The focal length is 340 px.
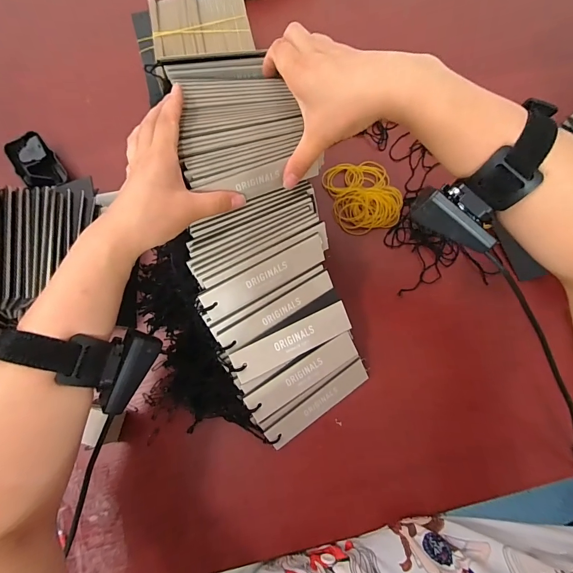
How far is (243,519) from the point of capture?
33.7cm

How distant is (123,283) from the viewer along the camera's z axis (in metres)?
0.267

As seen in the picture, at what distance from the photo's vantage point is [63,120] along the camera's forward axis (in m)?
0.525

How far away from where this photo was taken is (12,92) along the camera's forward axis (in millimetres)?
575

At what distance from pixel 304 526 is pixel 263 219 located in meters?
0.311

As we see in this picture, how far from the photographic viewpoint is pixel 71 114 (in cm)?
53.0

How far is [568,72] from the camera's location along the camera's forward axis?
569 mm

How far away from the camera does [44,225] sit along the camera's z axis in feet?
1.158

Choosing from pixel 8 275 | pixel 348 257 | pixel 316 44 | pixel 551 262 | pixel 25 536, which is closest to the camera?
pixel 25 536

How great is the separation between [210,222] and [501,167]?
0.793ft

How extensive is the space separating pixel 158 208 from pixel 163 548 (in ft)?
1.078

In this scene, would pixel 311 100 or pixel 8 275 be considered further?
pixel 8 275

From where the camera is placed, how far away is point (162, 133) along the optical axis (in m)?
0.290

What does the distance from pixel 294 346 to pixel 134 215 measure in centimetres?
18.8

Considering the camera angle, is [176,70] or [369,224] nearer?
[176,70]

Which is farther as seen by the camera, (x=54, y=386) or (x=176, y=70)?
(x=176, y=70)

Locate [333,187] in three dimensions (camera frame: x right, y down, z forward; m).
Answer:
(0.065, -0.136, 0.461)

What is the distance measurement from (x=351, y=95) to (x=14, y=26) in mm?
801

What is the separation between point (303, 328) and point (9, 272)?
0.957ft

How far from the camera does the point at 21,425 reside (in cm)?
21.6

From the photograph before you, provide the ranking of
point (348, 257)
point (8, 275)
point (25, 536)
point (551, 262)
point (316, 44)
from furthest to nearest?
point (348, 257) → point (8, 275) → point (316, 44) → point (551, 262) → point (25, 536)

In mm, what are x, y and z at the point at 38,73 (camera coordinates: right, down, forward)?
(-444, -382, 602)

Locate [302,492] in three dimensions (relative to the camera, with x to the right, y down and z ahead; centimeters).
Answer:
(1.7, 21.5, 35.1)
